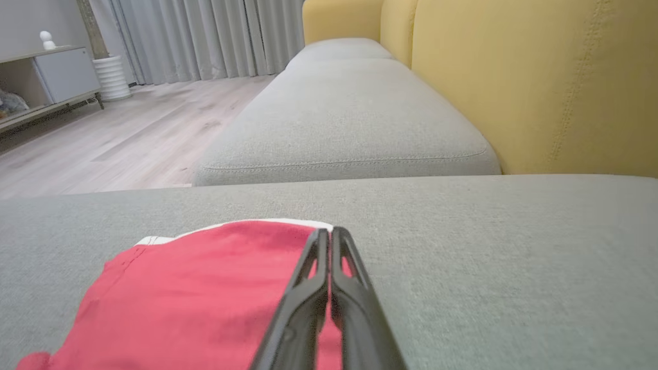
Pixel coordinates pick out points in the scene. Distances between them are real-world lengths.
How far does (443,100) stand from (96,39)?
3265 mm

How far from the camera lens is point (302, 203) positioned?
1.087 feet

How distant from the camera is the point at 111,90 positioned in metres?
2.87

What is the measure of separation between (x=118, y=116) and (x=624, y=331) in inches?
115.07

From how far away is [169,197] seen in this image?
1.236ft

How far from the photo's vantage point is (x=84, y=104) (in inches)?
113.10

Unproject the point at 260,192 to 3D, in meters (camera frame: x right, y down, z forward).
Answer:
(-0.080, 0.009, 0.373)

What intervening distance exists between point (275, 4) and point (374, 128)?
3.22 m

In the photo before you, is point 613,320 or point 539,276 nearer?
point 613,320

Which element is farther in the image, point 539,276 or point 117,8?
point 117,8

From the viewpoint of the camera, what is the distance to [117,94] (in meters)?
2.92

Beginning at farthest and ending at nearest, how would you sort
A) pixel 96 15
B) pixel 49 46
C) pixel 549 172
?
pixel 96 15 → pixel 49 46 → pixel 549 172

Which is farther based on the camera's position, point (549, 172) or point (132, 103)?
point (132, 103)

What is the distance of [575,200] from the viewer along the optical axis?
308 millimetres

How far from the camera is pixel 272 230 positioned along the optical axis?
203 mm

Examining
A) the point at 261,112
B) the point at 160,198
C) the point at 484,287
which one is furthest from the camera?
the point at 261,112

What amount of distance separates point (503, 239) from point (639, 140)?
35.8 cm

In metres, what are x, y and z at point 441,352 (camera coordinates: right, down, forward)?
(0.062, 0.093, 0.168)

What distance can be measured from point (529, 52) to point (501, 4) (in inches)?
6.10

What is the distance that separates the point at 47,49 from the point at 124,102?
0.71 meters

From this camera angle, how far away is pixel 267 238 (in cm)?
20.1

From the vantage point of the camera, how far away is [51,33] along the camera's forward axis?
257.9cm

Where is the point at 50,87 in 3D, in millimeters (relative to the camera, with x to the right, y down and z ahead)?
(-1915, -676, 2175)
